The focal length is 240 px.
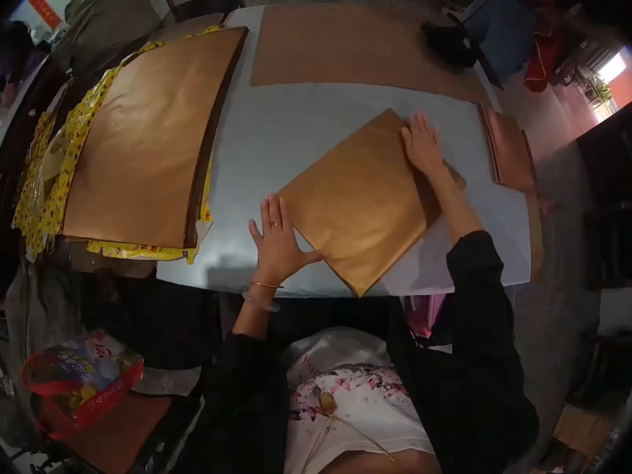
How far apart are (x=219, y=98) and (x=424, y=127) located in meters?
0.48

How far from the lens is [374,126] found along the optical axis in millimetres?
484

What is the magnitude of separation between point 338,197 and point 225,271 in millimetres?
255

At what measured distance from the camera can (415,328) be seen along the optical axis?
32.31 inches

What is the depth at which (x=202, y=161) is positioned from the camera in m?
0.45

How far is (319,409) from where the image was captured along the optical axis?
0.23 meters

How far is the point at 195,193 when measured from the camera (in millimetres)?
440

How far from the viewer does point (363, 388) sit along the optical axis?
236 millimetres

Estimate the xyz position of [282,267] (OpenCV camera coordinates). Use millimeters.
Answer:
(-53, 49, 385)

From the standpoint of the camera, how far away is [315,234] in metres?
0.44

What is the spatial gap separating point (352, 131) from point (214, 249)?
0.37m

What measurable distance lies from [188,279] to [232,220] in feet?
0.49

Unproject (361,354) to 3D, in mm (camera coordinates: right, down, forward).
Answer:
(90, 228, 428)

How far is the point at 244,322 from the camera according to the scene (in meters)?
0.35

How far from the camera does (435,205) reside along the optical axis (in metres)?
0.46

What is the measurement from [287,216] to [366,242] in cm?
15.2

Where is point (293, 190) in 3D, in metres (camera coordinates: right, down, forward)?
(-0.043, -0.088, 0.451)

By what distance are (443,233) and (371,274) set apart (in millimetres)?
181
